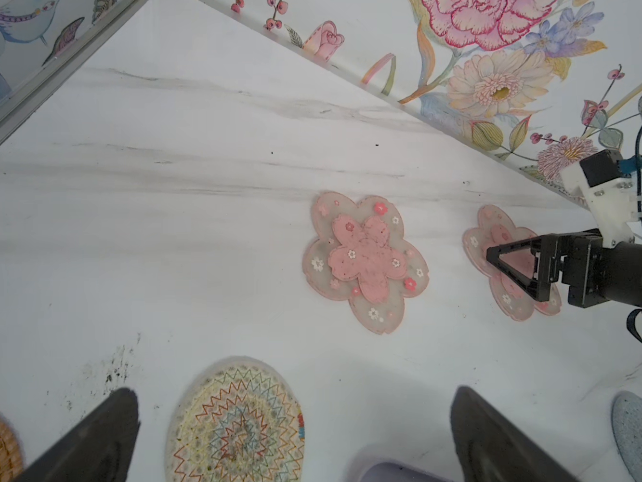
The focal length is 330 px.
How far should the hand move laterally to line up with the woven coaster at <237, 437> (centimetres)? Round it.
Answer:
left: 4 centimetres
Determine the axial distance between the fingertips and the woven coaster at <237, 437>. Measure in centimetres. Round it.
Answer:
9 centimetres
